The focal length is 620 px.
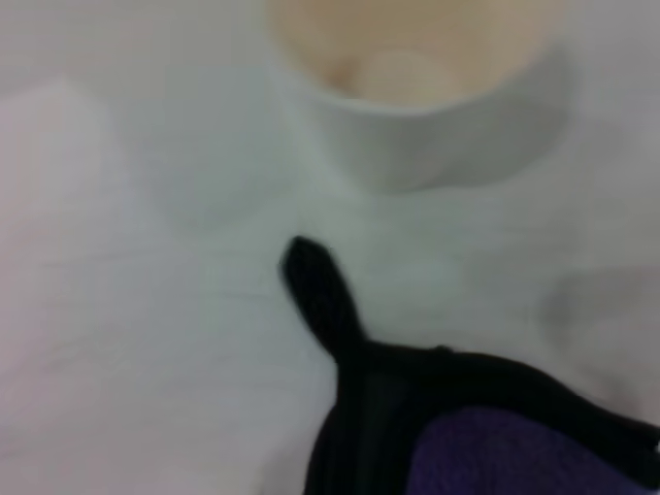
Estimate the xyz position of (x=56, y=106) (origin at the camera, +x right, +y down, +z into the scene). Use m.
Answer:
(-0.103, -0.052, 0.231)

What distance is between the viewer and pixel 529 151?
0.720 feet

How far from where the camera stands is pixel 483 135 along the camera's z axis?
22.0 cm

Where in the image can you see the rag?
(494,450)

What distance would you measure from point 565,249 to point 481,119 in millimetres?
53

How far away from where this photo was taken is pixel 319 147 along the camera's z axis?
223 millimetres

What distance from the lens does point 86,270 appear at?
21.5cm

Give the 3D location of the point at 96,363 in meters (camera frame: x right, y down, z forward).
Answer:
(-0.079, 0.038, 0.208)

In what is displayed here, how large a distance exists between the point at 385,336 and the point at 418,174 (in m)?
0.058

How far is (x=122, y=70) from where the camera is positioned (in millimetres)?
233

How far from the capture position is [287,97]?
8.97 inches

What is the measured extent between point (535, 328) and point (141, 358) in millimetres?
130

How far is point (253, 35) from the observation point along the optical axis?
23.5 centimetres

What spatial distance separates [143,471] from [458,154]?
0.485ft

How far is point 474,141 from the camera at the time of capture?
0.220 meters
